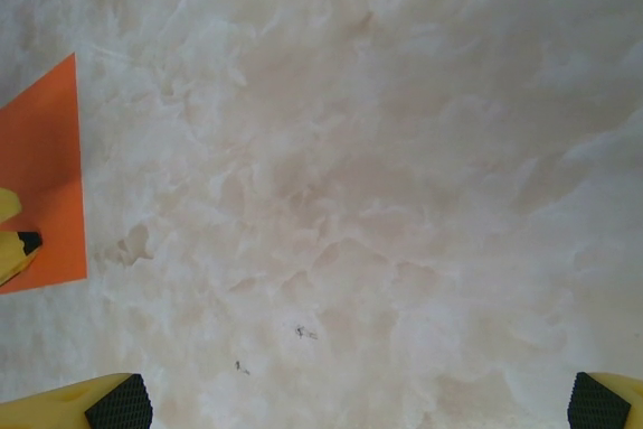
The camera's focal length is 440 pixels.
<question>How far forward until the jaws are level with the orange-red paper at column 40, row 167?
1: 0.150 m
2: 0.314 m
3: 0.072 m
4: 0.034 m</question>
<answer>2</answer>
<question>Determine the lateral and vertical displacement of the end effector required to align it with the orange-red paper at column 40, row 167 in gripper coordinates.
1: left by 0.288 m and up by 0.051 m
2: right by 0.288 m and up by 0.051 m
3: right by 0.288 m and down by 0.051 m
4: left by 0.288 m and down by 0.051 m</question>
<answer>4</answer>
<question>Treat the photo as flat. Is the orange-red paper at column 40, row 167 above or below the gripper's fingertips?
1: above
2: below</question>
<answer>1</answer>
